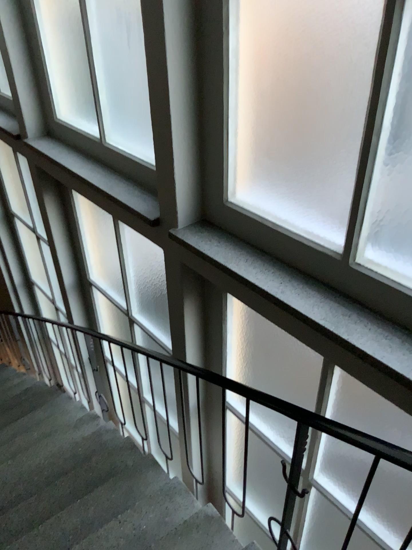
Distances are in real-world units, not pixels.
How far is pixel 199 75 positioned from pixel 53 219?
6.90ft

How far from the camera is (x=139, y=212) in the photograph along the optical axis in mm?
2240

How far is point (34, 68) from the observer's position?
115 inches

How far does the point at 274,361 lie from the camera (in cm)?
219

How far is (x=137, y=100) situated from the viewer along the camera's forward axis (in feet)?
7.43

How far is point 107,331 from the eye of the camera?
12.1 feet

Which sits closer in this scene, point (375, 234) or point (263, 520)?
point (375, 234)

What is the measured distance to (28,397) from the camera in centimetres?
436

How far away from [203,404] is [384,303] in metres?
1.59

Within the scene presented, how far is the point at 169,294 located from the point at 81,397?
2.16 metres

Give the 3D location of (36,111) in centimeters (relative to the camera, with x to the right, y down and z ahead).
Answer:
(-114, -106, 309)

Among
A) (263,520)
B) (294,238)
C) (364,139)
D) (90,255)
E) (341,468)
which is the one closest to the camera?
(364,139)

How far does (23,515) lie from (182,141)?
2281 mm

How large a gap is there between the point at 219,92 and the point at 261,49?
9.7 inches

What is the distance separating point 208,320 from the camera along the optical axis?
2.40 m

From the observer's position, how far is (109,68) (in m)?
2.30

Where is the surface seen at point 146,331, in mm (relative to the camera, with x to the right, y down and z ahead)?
(-409, 427, 3154)

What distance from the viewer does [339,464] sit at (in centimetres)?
210

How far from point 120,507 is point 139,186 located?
171cm

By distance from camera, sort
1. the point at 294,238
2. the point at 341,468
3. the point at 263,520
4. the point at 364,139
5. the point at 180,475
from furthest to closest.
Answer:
the point at 180,475 → the point at 341,468 → the point at 263,520 → the point at 294,238 → the point at 364,139

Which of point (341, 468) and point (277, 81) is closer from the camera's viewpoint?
point (277, 81)

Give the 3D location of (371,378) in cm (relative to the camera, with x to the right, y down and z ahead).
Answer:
(53, 35, 145)

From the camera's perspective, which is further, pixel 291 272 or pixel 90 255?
pixel 90 255
